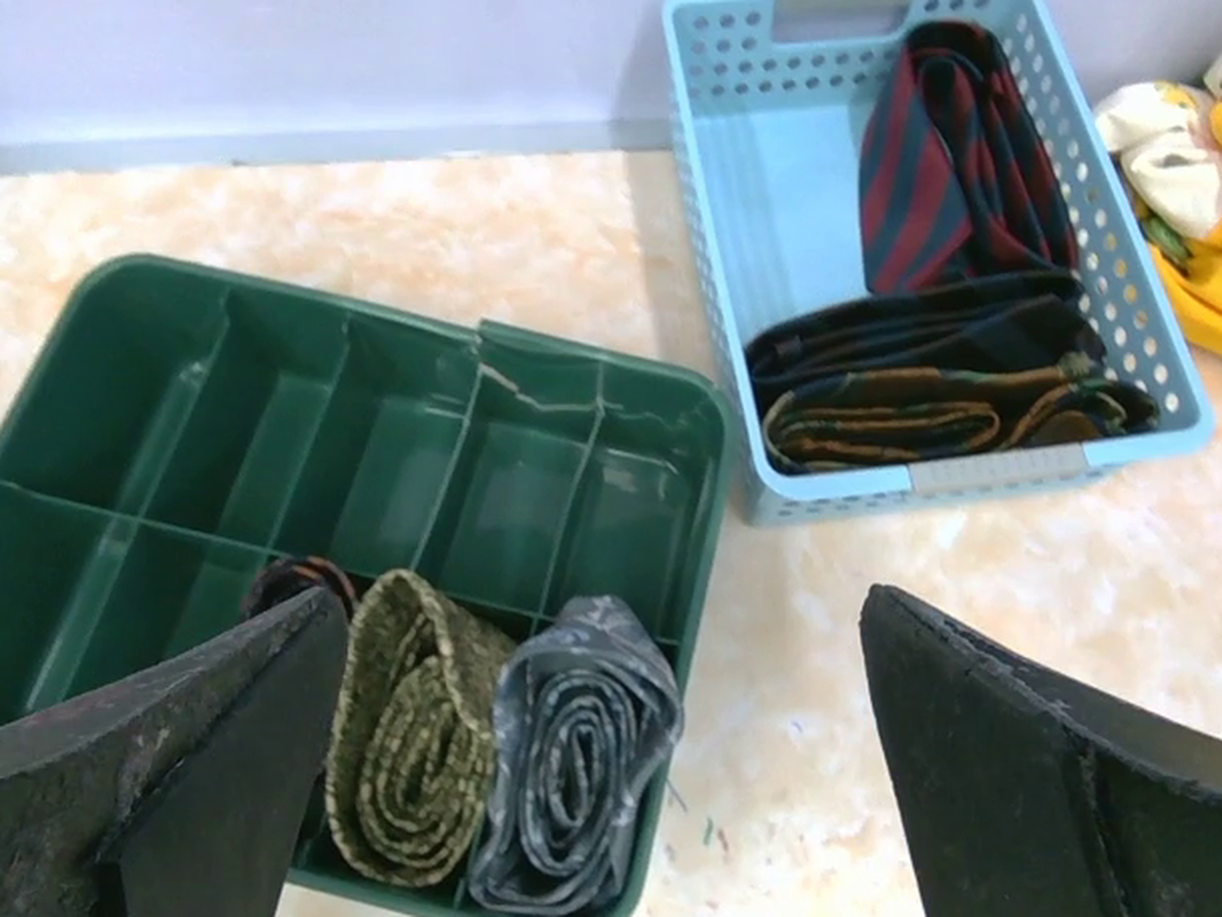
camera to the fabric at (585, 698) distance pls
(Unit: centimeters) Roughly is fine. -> Roughly 35 centimeters.
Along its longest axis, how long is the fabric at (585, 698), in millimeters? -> It's 120 millimeters long.
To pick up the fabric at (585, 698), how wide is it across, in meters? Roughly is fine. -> About 0.06 meters.
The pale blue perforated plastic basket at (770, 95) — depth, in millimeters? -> 533 millimeters, roughly.
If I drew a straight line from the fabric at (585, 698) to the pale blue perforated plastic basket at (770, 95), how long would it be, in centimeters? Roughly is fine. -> Looks like 39 centimeters.
